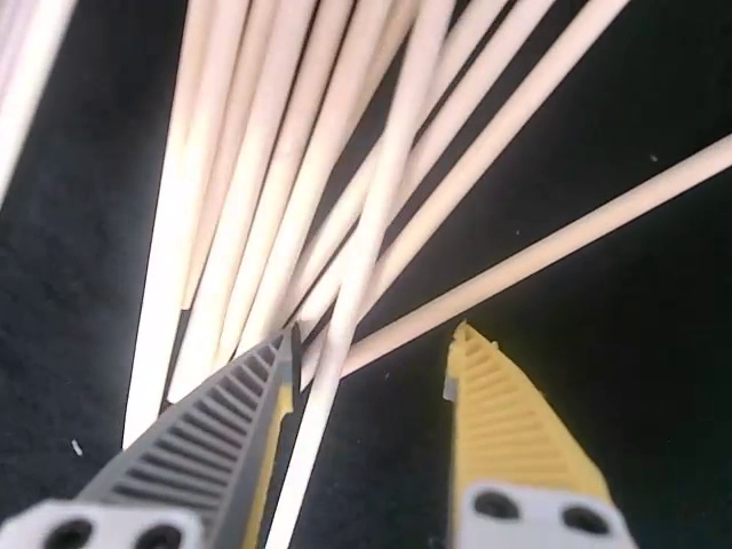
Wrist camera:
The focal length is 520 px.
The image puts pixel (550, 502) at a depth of 76 mm.
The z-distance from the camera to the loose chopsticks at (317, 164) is 115 mm.
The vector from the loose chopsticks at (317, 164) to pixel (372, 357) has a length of 49 mm.
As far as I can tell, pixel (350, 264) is 121 mm from the camera.
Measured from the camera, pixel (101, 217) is 121 mm away.
